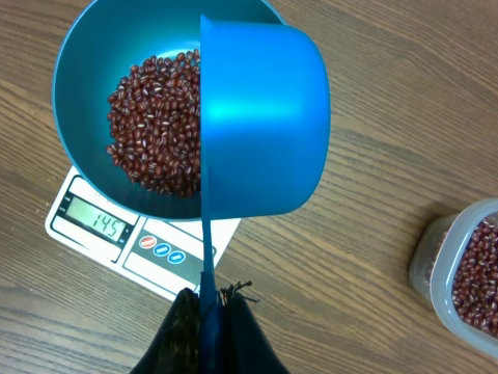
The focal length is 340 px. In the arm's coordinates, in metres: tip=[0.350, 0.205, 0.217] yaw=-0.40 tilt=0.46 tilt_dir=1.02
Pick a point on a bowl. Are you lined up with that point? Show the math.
Bowl: at (122, 31)
Spot straight below the gripper: (219, 309)
Gap right in the picture: about -0.063 m
Gap up in the picture: about 0.155 m
Picture right, in the arm's axes = (cos(yaw), sin(yaw)) = (cos(-0.40), sin(-0.40)) = (0.921, -0.389)
Picture up, in the arm's axes = (-sin(yaw), cos(yaw)) = (0.389, 0.921)
Move = gap right * picture right + gap up * picture up = -0.063 * (0.921, -0.389) + 0.155 * (0.389, 0.921) = (0.002, 0.167) m
Target = tip + move = (0.350, 0.205) + (0.002, 0.167) = (0.352, 0.372) m
Length of the move = sqrt(0.002^2 + 0.167^2) = 0.167 m
Lined up (within 0.02 m)? 0.167 >= 0.02, so no
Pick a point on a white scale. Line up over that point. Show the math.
White scale: at (145, 247)
Spot straight below the gripper: (219, 309)
Gap right in the picture: about -0.051 m
Gap up in the picture: about -0.015 m (measured parallel to the ground, though from here the point appears above the landing spot)
Picture right, in the arm's axes = (cos(yaw), sin(yaw)) = (cos(-0.40), sin(-0.40)) = (0.921, -0.389)
Picture up, in the arm's axes = (-sin(yaw), cos(yaw)) = (0.389, 0.921)
Move = gap right * picture right + gap up * picture up = -0.051 * (0.921, -0.389) + (-0.015) * (0.389, 0.921) = (-0.053, 0.006) m
Target = tip + move = (0.350, 0.205) + (-0.053, 0.006) = (0.297, 0.211) m
Length of the move = sqrt((-0.053)^2 + 0.006^2) = 0.053 m
Lined up already (within 0.02 m)? 0.053 >= 0.02, so no
